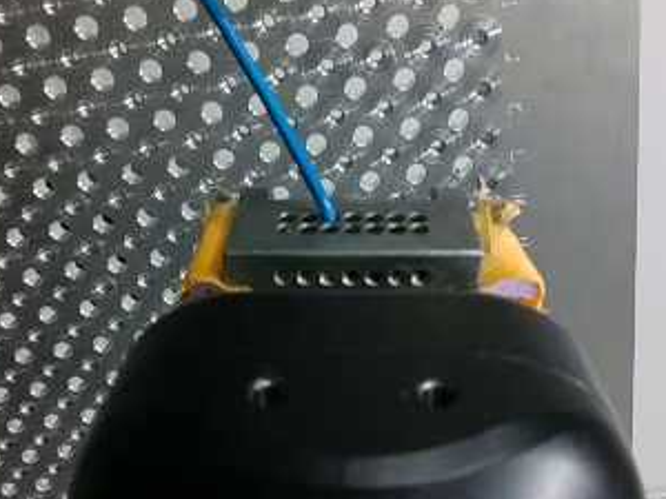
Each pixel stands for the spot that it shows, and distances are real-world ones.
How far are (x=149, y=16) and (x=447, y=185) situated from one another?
139 mm

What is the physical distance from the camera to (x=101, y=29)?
0.866 ft

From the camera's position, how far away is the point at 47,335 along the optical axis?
12.69 inches

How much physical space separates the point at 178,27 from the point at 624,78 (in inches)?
7.05

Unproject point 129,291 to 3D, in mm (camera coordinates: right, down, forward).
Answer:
(-95, 20, 311)

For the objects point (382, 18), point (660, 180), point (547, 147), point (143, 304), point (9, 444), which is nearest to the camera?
point (382, 18)

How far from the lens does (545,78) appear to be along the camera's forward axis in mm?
270

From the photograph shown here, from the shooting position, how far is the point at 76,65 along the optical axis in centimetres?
27.0

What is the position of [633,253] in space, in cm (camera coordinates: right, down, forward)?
(13.6, 0.2, 30.2)

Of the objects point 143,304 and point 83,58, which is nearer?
point 83,58

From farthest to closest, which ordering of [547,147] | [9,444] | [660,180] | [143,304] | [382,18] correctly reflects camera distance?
1. [660,180]
2. [9,444]
3. [143,304]
4. [547,147]
5. [382,18]

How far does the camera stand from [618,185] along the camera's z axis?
0.288 meters

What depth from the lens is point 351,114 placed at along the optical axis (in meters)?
0.276

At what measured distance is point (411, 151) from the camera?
0.928 feet

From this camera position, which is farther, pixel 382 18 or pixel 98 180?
pixel 98 180

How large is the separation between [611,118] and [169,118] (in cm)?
18.3

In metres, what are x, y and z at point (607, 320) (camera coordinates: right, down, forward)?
(0.130, 0.034, 0.316)

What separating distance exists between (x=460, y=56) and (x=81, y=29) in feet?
0.494

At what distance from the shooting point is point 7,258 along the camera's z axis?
12.10 inches

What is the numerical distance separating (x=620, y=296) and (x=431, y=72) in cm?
13.9

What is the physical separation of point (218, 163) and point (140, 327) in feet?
0.303

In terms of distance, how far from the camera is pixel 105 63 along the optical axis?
0.269 m

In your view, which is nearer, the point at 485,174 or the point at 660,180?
the point at 485,174
